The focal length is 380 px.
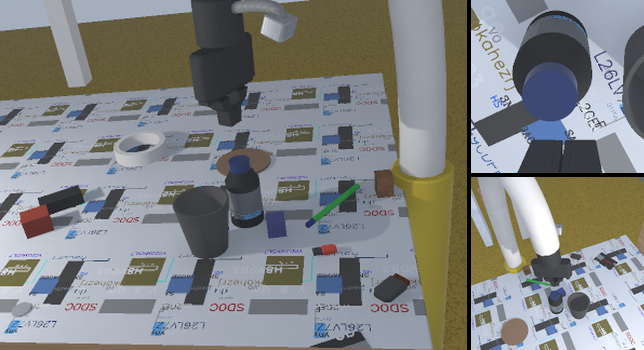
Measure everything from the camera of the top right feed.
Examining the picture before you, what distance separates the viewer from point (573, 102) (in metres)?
0.208

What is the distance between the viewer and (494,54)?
0.993 ft

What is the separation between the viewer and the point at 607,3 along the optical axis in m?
0.283

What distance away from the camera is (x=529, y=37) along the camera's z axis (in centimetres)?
24.1

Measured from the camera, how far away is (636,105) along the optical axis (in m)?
0.259

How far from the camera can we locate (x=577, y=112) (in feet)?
1.055
